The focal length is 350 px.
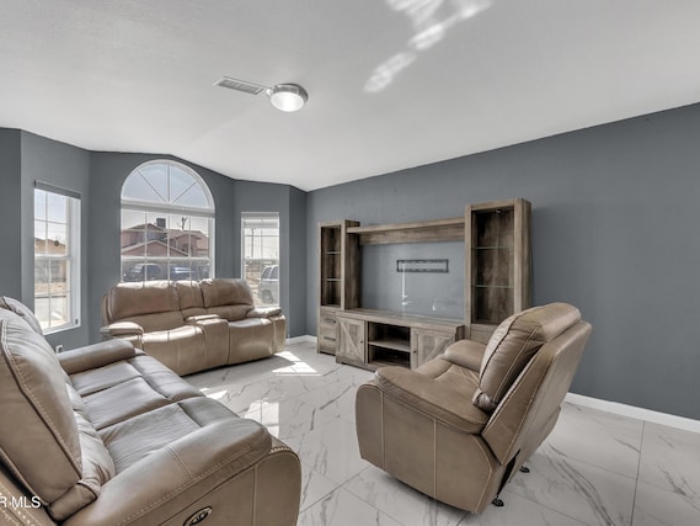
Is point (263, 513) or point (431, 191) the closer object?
point (263, 513)

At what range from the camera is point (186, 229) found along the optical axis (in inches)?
199

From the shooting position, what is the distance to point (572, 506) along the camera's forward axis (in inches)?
70.7

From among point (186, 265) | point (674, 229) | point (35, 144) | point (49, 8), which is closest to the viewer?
point (49, 8)

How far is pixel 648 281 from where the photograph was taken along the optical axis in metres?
2.82

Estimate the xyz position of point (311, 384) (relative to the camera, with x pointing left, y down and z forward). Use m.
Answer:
(0.40, 1.26, 3.58)

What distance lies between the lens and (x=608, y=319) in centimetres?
299

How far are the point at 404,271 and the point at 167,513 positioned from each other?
366cm

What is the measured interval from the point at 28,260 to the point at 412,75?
4135 millimetres

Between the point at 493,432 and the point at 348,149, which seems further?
the point at 348,149

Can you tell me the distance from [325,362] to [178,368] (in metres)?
1.67

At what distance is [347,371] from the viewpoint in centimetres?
407

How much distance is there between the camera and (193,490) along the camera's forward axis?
1073mm

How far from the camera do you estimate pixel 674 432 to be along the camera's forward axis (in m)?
2.62

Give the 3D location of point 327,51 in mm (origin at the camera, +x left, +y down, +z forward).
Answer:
(145, -1370, 2238)

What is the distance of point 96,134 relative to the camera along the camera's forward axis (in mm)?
3755

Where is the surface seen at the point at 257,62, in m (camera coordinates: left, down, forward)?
(0.64, -1.38, 2.38)

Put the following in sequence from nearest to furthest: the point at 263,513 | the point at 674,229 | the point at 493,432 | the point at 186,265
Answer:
the point at 263,513 < the point at 493,432 < the point at 674,229 < the point at 186,265

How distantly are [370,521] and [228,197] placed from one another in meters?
4.78

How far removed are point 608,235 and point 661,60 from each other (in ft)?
4.42

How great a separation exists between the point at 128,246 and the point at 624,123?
559 cm

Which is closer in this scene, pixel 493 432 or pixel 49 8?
pixel 493 432

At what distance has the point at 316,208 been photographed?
5.50 m
